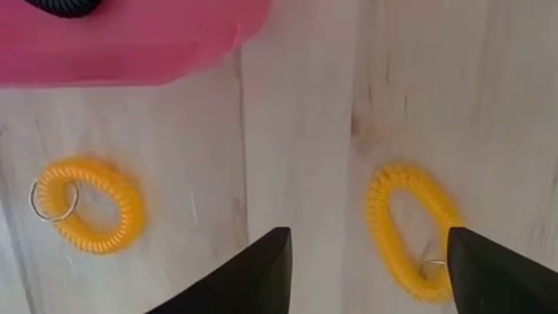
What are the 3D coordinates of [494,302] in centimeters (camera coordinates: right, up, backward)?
(4.2, -2.8, -7.6)

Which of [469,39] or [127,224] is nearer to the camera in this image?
[469,39]

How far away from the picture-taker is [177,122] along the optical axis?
0.195 m

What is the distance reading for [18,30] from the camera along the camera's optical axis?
0.204 m

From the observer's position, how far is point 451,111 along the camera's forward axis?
15.7cm

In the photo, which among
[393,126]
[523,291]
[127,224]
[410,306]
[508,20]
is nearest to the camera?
[523,291]

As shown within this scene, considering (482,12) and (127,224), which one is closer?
(482,12)

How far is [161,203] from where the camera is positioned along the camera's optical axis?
0.694 ft

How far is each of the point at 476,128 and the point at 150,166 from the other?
0.145m

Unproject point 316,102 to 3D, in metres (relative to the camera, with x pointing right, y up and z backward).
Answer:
(0.016, 0.022, -0.172)

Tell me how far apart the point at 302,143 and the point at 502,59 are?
0.275ft

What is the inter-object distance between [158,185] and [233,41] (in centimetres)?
7.8

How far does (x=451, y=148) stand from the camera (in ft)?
0.528

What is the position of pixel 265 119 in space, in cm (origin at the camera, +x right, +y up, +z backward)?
(-0.5, 1.6, -18.1)

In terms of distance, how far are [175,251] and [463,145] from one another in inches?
5.78

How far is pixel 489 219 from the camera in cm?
16.5

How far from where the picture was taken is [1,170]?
0.773 feet

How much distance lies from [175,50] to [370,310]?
14.6 centimetres

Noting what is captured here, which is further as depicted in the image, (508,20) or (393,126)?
(393,126)

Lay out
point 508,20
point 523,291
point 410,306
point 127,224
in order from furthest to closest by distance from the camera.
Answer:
point 127,224 > point 410,306 > point 508,20 > point 523,291

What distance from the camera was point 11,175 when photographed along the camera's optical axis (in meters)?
0.235

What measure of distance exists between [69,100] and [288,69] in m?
0.106

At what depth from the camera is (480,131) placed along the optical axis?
6.13 inches
